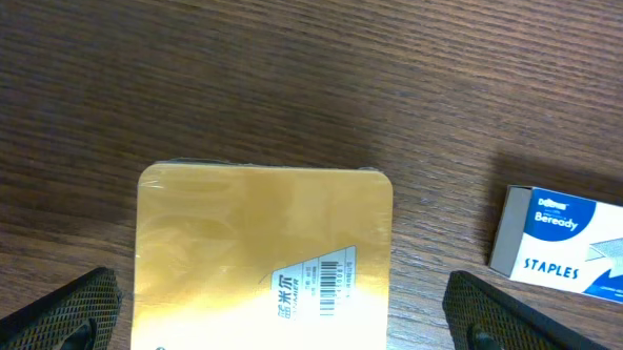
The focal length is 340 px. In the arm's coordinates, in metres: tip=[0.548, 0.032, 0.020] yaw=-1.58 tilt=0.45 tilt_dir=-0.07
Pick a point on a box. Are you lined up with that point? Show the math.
Box: at (558, 241)
Where the gripper would land: (281, 272)
Gap right in the picture ≈ 0.088 m
Gap up in the picture ≈ 0.010 m
Picture right, in the arm's axes = (cos(yaw), sin(yaw)) = (cos(-1.58), sin(-1.58)) = (-0.009, -1.000)
Picture up, in the arm's axes = (-sin(yaw), cos(yaw)) = (1.000, -0.009)
Move = gap right · picture right + gap up · picture up = 0.088 · (-0.009, -1.000) + 0.010 · (1.000, -0.009) = (0.009, -0.088) m
New position = tip + move = (0.548, 0.032) + (0.009, -0.088) = (0.557, -0.056) m
Distance to move = √(0.009² + (-0.088)²) = 0.088 m
Lined up (within 0.02 m)? 0.088 ≥ 0.02, so no
